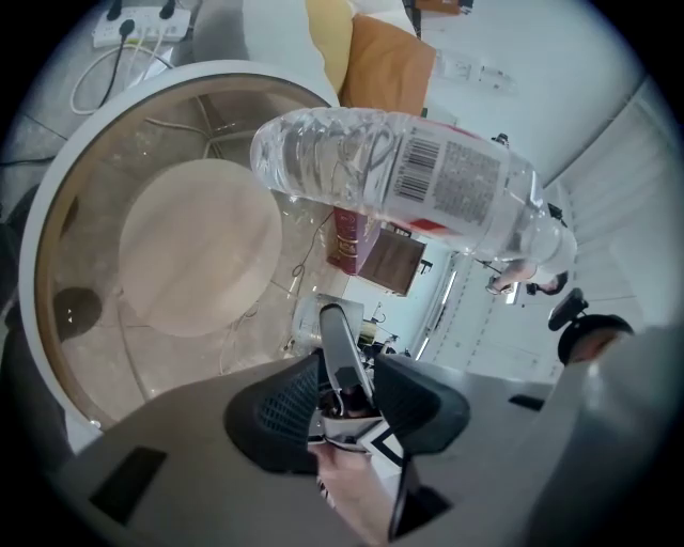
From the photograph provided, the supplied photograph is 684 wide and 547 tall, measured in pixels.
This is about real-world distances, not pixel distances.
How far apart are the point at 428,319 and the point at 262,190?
6399 mm

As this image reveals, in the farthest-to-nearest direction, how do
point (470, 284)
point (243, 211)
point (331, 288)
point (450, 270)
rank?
1. point (450, 270)
2. point (470, 284)
3. point (331, 288)
4. point (243, 211)

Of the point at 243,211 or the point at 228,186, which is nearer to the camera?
the point at 228,186

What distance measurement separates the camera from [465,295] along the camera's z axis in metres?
4.161

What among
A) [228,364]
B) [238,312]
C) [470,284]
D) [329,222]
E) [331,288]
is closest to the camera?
[238,312]

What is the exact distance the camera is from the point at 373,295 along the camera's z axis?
267.8 cm

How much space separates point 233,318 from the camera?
456mm

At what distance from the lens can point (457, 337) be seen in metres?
3.646

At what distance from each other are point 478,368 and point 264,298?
384.0cm

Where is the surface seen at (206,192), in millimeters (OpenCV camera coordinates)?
(-295, -175, 260)

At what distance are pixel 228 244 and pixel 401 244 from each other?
4.098ft

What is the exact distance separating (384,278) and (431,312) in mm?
5281

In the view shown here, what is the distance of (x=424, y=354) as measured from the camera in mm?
4878

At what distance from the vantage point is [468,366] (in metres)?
2.654

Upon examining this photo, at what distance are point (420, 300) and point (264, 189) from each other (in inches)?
244.77

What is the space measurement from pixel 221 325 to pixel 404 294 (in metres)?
1.210

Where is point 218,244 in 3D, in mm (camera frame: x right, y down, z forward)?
(-312, -75, 336)

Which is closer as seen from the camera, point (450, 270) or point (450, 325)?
point (450, 325)

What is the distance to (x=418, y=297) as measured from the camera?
223.59 inches

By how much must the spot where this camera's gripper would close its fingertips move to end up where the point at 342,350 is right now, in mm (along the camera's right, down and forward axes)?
(-10, 17, 30)

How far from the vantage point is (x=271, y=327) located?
3.443 feet

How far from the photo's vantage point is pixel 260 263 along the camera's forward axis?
1.600 ft

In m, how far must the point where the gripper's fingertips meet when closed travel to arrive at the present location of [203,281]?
0.425

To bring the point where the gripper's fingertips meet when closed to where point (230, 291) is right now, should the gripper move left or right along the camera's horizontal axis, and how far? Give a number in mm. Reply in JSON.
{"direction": "left", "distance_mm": 346}

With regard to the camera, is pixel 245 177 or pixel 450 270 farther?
pixel 450 270

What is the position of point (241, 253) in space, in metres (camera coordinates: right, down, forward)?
(-0.294, -0.059, 0.408)

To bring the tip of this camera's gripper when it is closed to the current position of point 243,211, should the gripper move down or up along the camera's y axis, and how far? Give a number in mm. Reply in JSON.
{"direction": "up", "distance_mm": 218}
